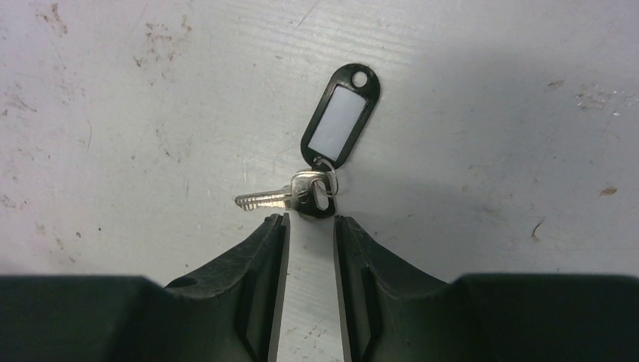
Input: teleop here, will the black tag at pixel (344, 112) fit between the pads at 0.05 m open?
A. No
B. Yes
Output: B. Yes
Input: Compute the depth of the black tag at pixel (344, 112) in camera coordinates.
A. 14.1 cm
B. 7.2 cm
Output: A. 14.1 cm
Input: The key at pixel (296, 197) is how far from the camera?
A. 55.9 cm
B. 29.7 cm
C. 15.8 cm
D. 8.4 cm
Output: C. 15.8 cm
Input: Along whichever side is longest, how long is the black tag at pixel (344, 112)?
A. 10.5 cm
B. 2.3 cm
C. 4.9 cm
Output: C. 4.9 cm
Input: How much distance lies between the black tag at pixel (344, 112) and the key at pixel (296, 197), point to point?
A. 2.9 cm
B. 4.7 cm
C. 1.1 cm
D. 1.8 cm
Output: B. 4.7 cm
